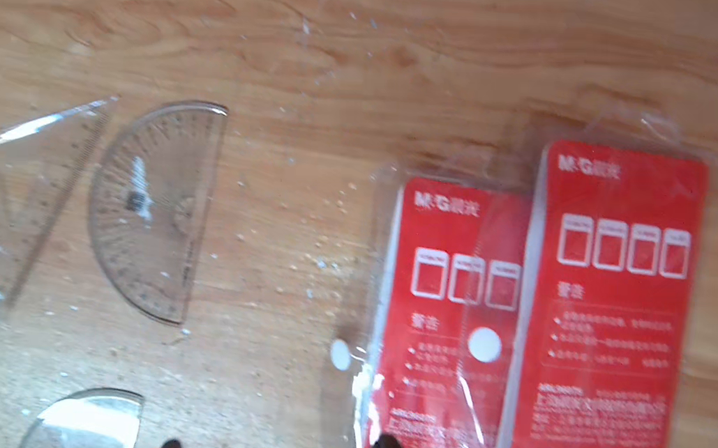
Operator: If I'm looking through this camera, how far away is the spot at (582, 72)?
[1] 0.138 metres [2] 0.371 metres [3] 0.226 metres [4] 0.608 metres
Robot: 3
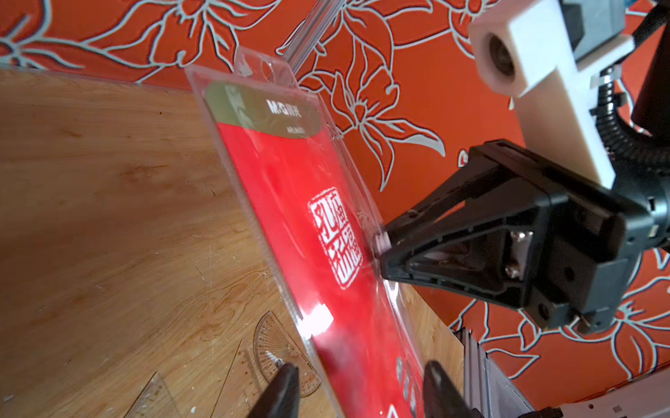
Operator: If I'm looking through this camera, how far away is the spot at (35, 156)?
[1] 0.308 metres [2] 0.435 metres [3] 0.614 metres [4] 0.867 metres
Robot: 1
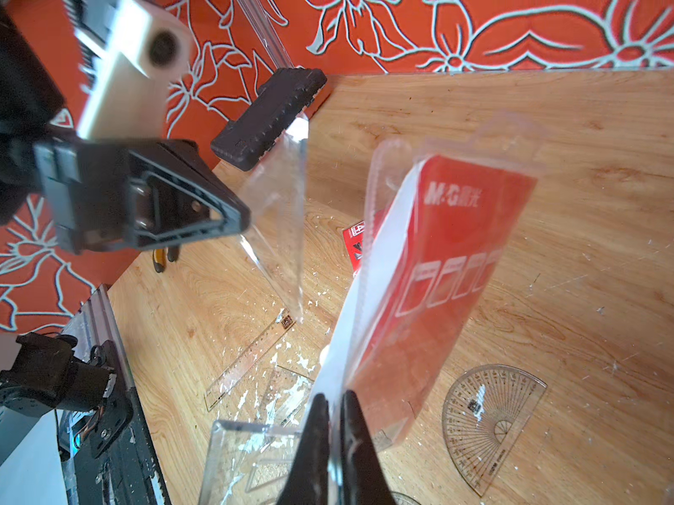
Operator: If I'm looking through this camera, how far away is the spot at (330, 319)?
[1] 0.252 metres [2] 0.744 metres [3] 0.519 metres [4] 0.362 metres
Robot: 4
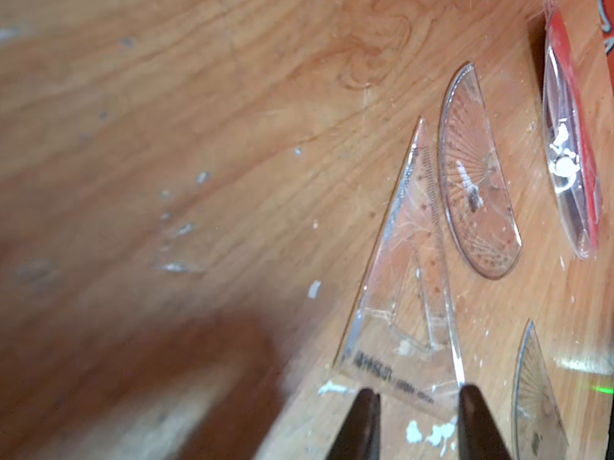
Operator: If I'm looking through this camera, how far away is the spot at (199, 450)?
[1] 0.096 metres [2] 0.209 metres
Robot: 1
